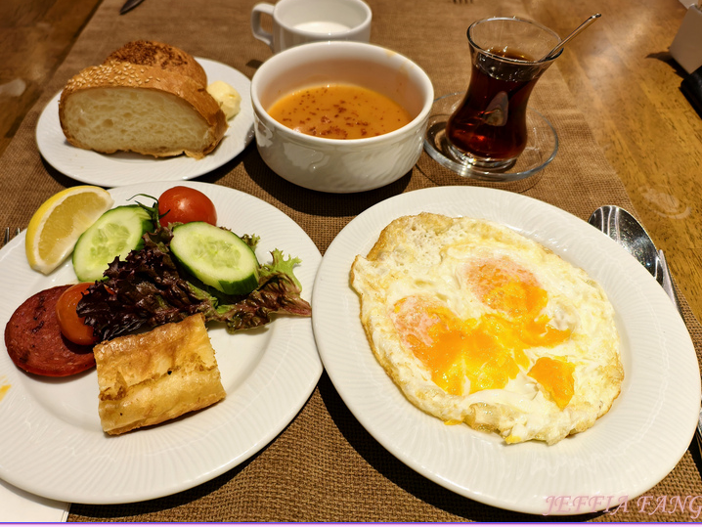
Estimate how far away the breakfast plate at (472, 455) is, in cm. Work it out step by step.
Opposite edges: (317, 348), (695, 348)
Physical size ≈ 21.8 cm
Size in the image = 695 − 317 = 378 px
Focal length ≈ 530 px
Distance from the camera = focal length × physical size ÷ size in the image = 530 × 21.8 ÷ 378 = 30.6 cm
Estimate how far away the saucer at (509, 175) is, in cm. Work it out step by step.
Opposite edges: (428, 124), (556, 154)
Physical size ≈ 10.6 cm
Size in the image = √((556 − 428)² + (154 − 124)²) = 131 px
Distance from the camera = focal length × physical size ÷ size in the image = 530 × 10.6 ÷ 131 = 42.9 cm
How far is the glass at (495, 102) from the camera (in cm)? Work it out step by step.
Opposite edges: (517, 17), (483, 168)
Physical size ≈ 11.4 cm
Size in the image = √((517 − 483)² + (168 − 17)²) = 155 px
Distance from the camera = focal length × physical size ÷ size in the image = 530 × 11.4 ÷ 155 = 39.0 cm
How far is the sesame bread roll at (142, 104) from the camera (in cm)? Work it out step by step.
Opposite edges: (58, 104), (224, 114)
Physical size ≈ 12.6 cm
Size in the image = √((224 − 58)² + (114 − 104)²) = 166 px
Distance from the camera = focal length × physical size ÷ size in the image = 530 × 12.6 ÷ 166 = 40.2 cm
